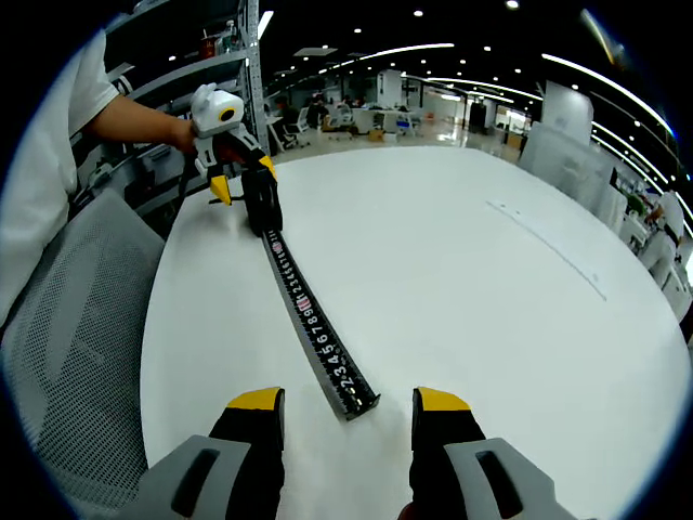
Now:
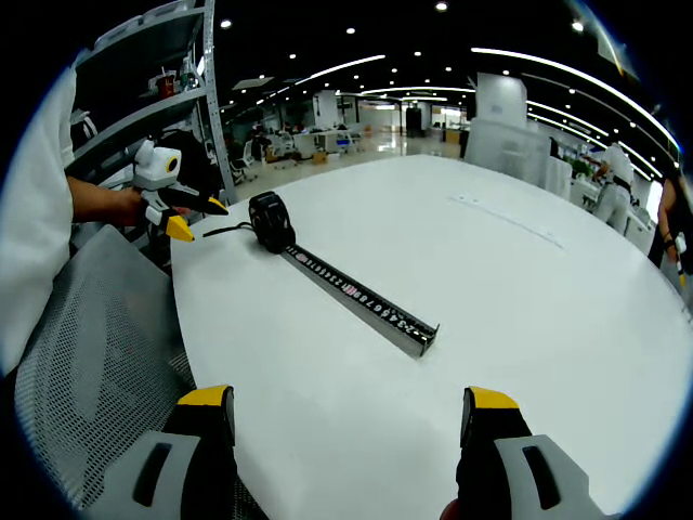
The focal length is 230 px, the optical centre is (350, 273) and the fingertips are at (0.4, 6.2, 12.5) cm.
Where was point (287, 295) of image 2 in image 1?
[244, 289]
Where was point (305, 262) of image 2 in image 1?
[278, 254]
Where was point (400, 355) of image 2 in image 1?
[325, 407]
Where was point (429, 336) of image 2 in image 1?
[366, 401]
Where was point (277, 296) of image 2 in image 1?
[235, 288]
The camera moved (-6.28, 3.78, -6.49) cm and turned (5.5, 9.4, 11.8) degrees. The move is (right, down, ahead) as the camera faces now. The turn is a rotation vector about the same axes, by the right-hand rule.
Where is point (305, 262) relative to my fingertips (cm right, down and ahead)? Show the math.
Match in image 1: (278, 254)
Lens distortion: small
Without the rotation = (278, 254) rotated by (-5.5, -9.4, -11.8) degrees = (234, 296)
Shift in x = 234 - 305 = -71 px
Pixels from centre = 234 - 350 = -116 px
Depth = (focal length * move right - pixels from centre * move ahead) / shift = (230 * (-6.28) - (-116) * (-6.49)) / (-71) = (-1444.4 - 752.84) / (-71) = -2197.24 / (-71) = 30.9 cm
Right of the camera = (x - centre x) * depth / focal length = (305 - 350) * 30.9 / 230 = -6.0 cm
Down from the camera = (y - centre y) * depth / focal length = (262 - 273) * 30.9 / 230 = -1.5 cm
Offset = (right, down, depth) - fingertips = (-6.0, -1.5, 30.9) - (0.4, 6.2, 12.5) = (-6.4, -7.7, 18.4) cm
Between the fingers? no
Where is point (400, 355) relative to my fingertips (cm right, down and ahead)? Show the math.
Match in image 1: (325, 407)
Lens distortion: too large to triangulate
Depth by eye ≈ 18.0 cm
Right of the camera ≈ 4.1 cm
Down from the camera ≈ 6.8 cm
Offset = (right, down, depth) - fingertips = (4.1, 6.8, 18.0) - (0.4, 6.2, 12.5) = (3.7, 0.6, 5.5) cm
Between the fingers? no
